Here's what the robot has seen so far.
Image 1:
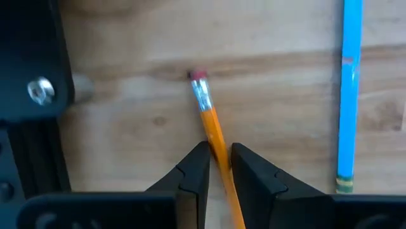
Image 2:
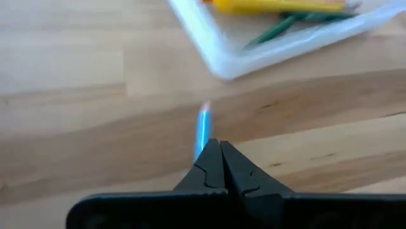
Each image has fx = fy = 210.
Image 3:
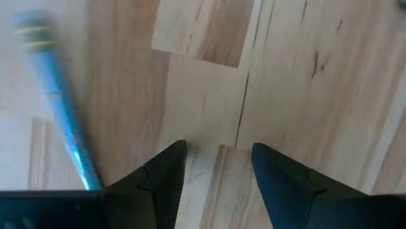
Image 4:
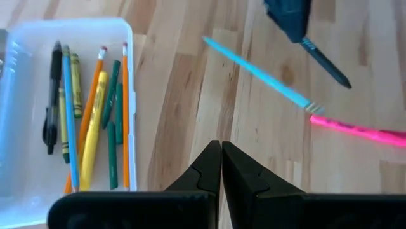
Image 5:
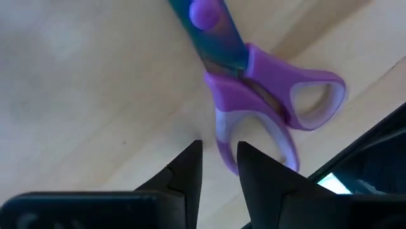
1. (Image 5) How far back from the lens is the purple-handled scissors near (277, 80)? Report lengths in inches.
That's 3.6 in.
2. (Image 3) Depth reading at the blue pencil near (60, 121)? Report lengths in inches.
Maybe 3.7 in.
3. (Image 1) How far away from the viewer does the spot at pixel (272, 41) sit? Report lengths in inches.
Roughly 3.8 in from the viewpoint.
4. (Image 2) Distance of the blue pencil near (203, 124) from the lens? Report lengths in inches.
5.2 in.
